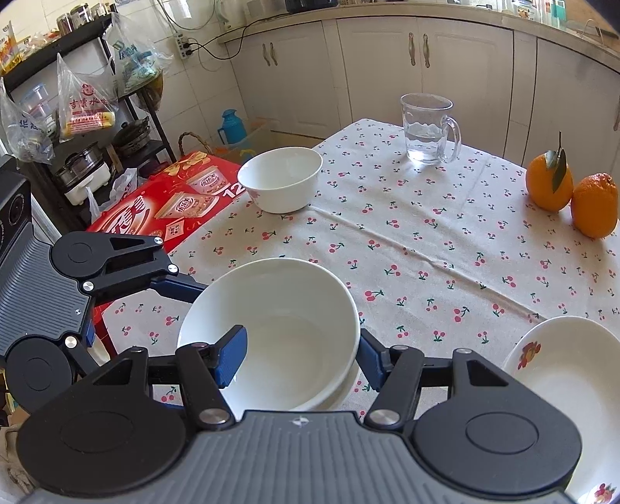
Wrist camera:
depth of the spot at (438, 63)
793 millimeters
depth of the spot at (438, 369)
86 millimeters
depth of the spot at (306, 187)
330 millimeters
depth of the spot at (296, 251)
325 millimeters
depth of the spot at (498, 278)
246 millimeters
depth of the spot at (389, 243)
305 millimeters
